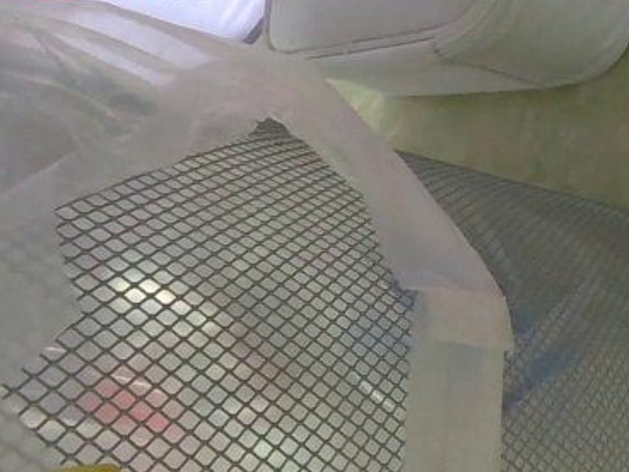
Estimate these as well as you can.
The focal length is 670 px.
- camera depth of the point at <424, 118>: 45.9 centimeters
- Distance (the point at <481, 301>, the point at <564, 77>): 23.4 centimeters
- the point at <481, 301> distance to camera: 13.6 centimeters
